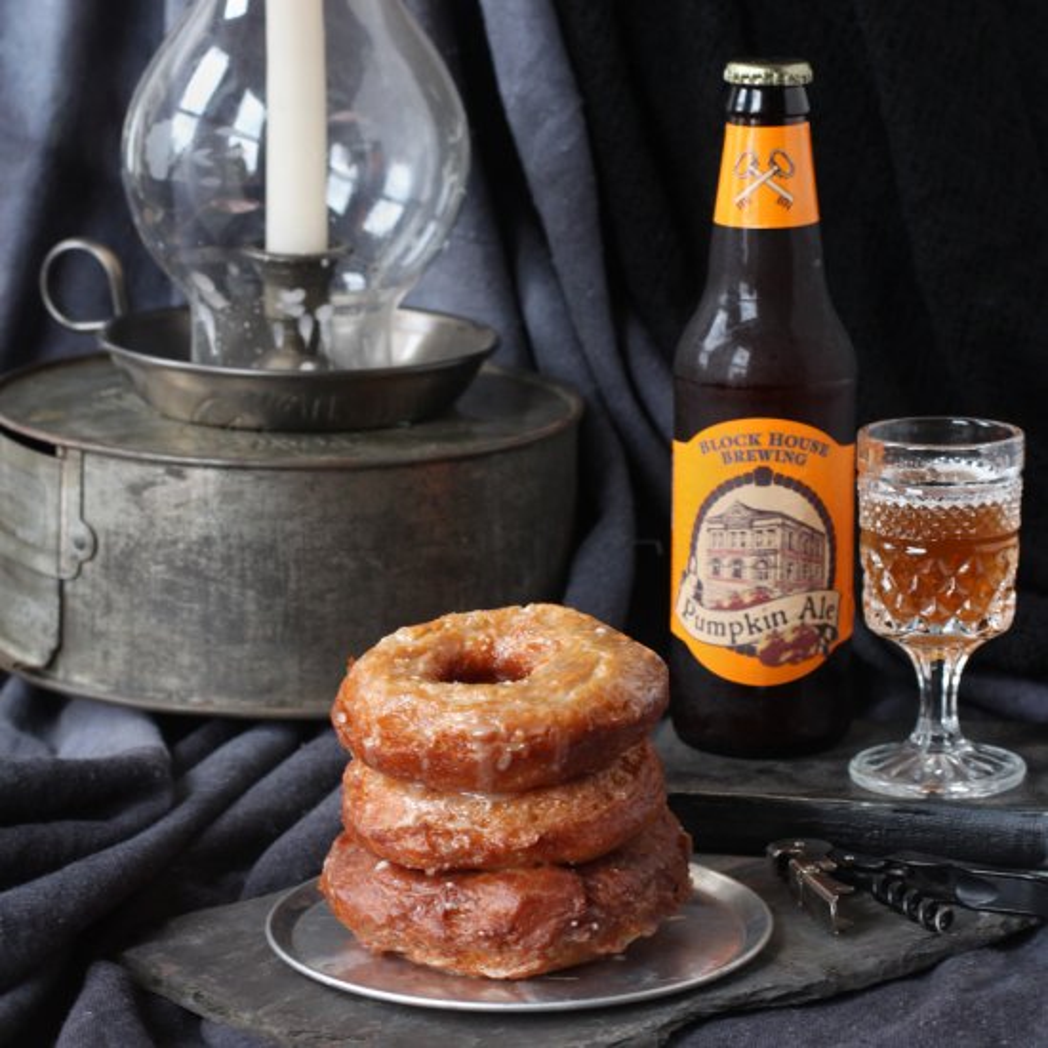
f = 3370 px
<question>check: width of the beer bottle at x=763, y=450 < 10 cm?</question>
<answer>yep</answer>
<question>Any idea how far the glazed donut at x=511, y=904 is from the metal tray at x=587, y=986? A rough figure will do.</question>
<answer>approximately 3 cm</answer>
<question>Ignore everything else; how wide is the stemmed glass at x=940, y=585? A rough figure will do.</question>
<answer>approximately 5 cm</answer>
<question>Along its longest axis, how long is the beer bottle at x=763, y=450? A rough figure will do.</question>
<answer>approximately 23 cm</answer>
<question>Looking at this picture, how long is the bottle cap at x=768, y=73? A rough figure will do.</question>
<answer>approximately 3 cm</answer>
<question>How far from the camera would you say the glazed donut at x=511, y=904 is? A rough figure will do.</question>
<answer>approximately 98 cm</answer>
